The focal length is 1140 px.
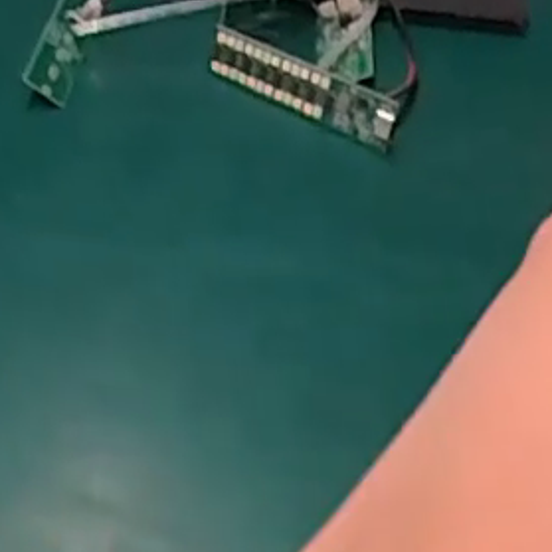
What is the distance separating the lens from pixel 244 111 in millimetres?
407

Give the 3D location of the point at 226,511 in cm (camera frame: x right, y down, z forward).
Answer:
(-1.1, 5.2, 25.1)

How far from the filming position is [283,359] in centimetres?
29.7

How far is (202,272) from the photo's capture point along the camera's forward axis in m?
0.32

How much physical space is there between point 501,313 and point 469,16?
0.30 m

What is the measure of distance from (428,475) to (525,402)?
0.060 feet

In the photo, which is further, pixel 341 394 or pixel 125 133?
pixel 125 133

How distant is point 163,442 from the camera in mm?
266

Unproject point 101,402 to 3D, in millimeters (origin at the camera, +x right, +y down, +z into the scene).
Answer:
(-42, 31, 273)

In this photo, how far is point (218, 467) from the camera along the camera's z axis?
10.33 inches

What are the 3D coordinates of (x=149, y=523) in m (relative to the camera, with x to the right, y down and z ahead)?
(-0.028, 0.054, 0.246)

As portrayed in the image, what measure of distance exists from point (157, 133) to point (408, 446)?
0.771 ft

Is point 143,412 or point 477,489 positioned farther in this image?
point 143,412

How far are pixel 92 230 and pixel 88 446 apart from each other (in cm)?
8.8

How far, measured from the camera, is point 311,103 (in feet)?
1.30

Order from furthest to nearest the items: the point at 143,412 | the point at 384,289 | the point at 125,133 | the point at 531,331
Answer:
the point at 125,133 → the point at 384,289 → the point at 143,412 → the point at 531,331

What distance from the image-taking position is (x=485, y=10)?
485mm

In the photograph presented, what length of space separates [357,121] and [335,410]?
134mm

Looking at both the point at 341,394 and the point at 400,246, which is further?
the point at 400,246

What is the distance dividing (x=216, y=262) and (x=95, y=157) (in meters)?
0.07

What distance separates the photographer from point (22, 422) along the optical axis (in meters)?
0.27

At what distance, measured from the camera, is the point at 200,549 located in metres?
0.24

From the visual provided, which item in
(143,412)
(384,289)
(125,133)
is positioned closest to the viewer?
(143,412)
